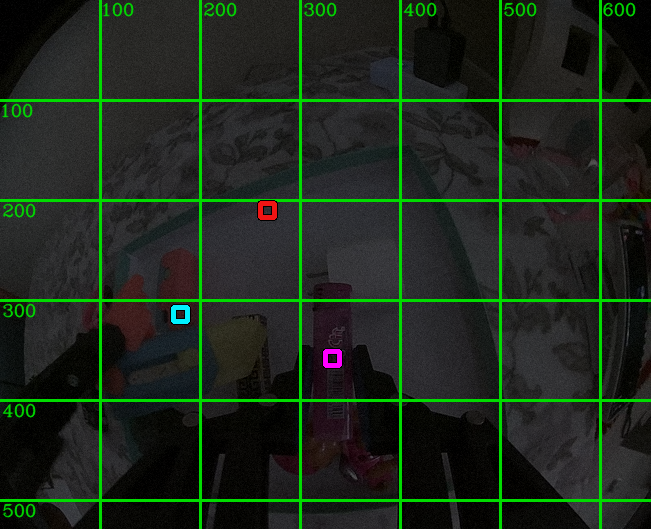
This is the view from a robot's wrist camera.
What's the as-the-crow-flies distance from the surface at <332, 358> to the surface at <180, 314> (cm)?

Approximately 12.8 cm

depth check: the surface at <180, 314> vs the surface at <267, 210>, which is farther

The surface at <267, 210>

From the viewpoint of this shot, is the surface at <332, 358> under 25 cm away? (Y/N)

Y

